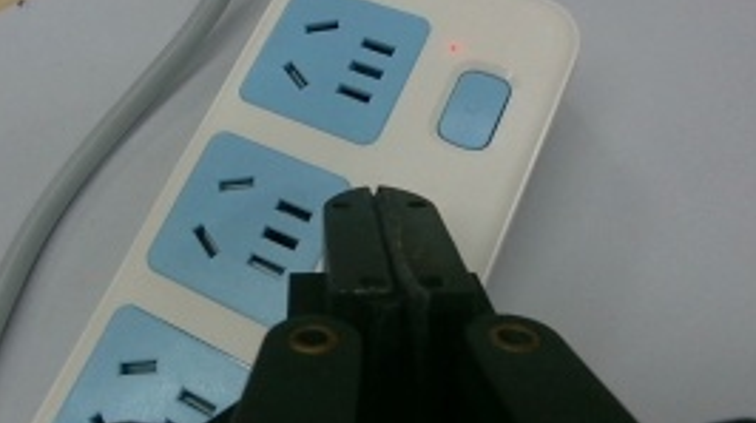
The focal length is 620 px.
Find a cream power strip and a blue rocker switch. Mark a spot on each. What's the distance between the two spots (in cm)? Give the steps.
Cream power strip: pixel (532, 123), depth ~ 12.8 cm
Blue rocker switch: pixel (470, 109), depth ~ 13.1 cm
Gap in the image plane ~ 1.3 cm
Depth gap = 13.1 - 12.8 = 0.3 cm
Straight-line distance = sqrt(gap in the image plane**2 + depth gap**2) = sqrt(1.3**2 + 0.3**2) = 1.3 cm
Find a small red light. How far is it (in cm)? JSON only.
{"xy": [456, 46], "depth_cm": 13.6}
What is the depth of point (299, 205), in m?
0.129
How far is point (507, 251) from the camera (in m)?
0.149
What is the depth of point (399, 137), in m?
0.131
